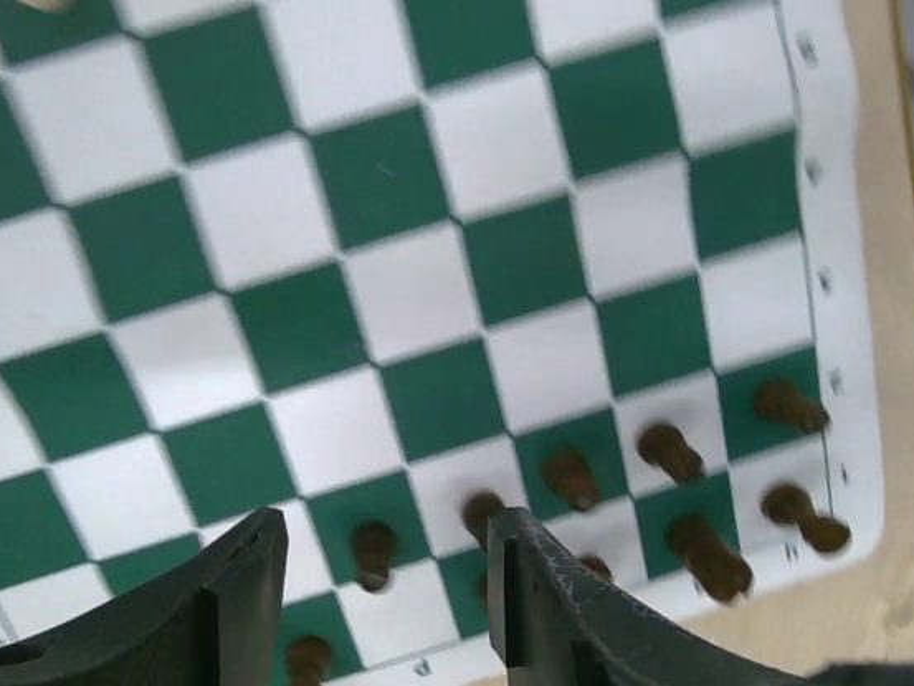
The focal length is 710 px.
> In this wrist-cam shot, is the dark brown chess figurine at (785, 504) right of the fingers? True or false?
True.
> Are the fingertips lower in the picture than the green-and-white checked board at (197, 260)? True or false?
True.
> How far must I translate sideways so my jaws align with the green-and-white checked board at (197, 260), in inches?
Left by 2.5 inches.
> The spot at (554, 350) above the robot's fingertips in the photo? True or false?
True.
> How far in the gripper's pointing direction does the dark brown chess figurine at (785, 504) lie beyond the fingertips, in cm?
6.2 centimetres.
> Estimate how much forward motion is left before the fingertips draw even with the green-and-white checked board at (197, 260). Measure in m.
0.095 metres.
